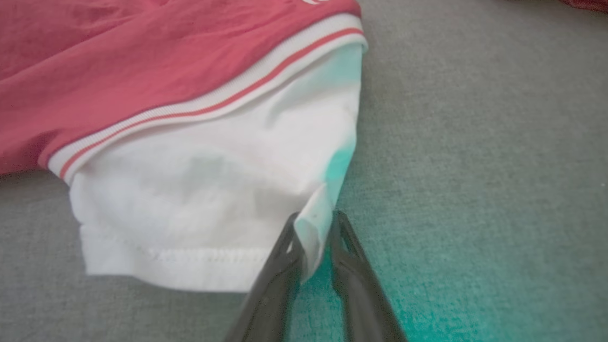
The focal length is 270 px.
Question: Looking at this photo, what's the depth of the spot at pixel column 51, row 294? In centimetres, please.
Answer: about 10.1 centimetres

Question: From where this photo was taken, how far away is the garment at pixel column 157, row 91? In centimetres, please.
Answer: about 14.3 centimetres

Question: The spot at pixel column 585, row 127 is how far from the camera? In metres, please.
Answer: about 0.114 metres

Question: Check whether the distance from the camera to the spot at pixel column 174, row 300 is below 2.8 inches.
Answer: no

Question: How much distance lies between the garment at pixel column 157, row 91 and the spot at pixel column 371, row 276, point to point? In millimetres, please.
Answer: about 138 millimetres

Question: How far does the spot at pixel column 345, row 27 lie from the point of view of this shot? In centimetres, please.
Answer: about 12.0 centimetres

